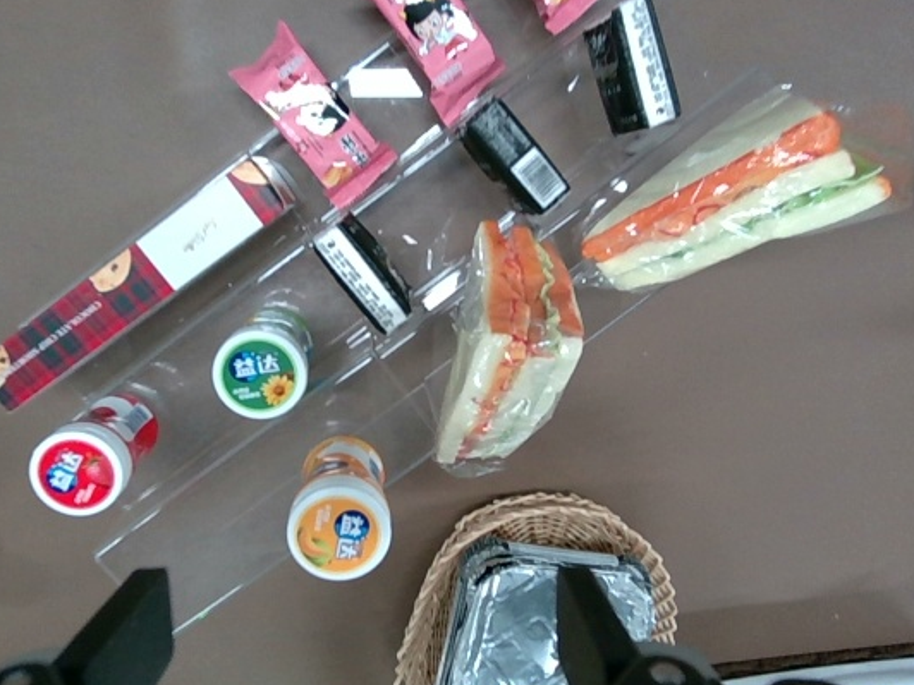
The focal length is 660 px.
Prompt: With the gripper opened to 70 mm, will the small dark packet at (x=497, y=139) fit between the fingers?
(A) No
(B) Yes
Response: B

